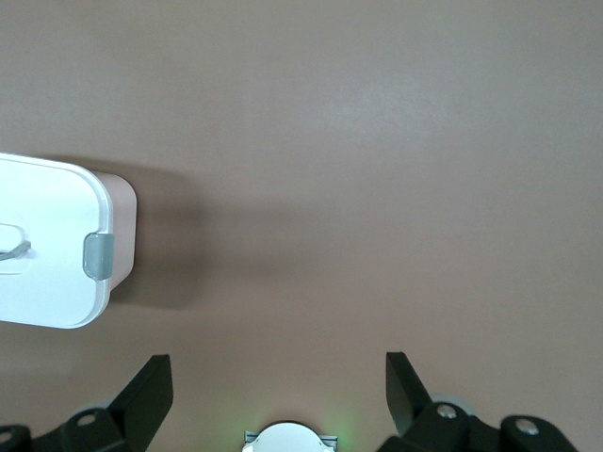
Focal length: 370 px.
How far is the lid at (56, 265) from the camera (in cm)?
53.4
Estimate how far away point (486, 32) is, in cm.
56.9
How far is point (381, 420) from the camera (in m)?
0.714
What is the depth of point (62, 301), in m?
0.515
